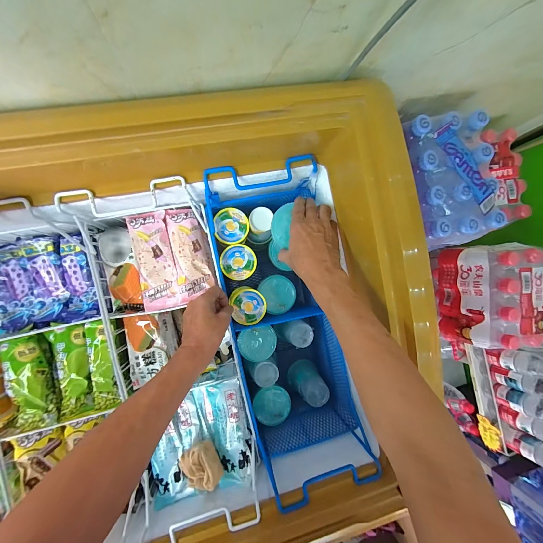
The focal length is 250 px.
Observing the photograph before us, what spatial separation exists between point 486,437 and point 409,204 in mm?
960

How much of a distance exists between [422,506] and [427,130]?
0.53 metres

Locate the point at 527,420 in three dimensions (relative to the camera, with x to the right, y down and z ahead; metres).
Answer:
(0.733, 0.428, 0.722)

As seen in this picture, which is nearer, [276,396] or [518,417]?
[276,396]

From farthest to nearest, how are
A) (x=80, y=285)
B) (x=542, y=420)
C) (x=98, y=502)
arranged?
(x=542, y=420)
(x=80, y=285)
(x=98, y=502)

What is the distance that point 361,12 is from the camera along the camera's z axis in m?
0.28

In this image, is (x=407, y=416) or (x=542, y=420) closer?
(x=407, y=416)

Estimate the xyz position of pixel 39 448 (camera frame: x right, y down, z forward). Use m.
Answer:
(-0.414, 0.315, 0.450)

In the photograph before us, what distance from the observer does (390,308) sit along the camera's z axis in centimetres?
36.3

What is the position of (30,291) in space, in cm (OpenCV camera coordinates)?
(-47.1, 3.9, 49.4)

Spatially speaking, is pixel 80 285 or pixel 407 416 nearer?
pixel 407 416

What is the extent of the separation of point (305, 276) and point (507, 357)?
76.5 cm

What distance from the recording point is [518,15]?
32.5cm

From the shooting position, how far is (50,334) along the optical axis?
0.48 metres

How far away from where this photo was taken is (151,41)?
10.15 inches

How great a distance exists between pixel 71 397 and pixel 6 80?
490 millimetres

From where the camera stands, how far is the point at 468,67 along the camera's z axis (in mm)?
406

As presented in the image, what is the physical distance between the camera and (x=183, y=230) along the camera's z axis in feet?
1.59

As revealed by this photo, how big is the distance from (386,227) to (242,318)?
32.0cm

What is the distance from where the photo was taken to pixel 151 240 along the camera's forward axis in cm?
47.5

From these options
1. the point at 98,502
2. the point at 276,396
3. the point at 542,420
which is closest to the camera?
the point at 98,502

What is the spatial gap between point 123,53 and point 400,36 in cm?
32.7

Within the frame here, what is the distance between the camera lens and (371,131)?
13.74 inches
